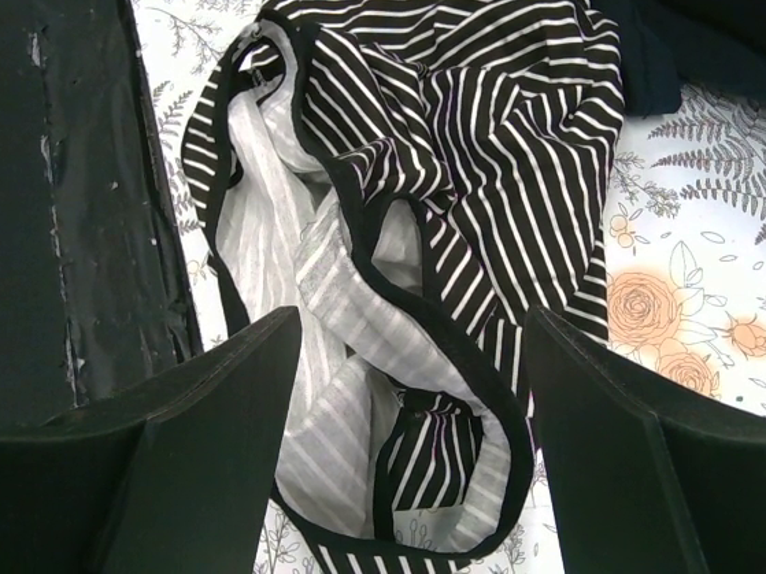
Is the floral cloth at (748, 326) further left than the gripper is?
No.
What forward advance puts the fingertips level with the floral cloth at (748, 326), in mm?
The floral cloth at (748, 326): 66 mm.
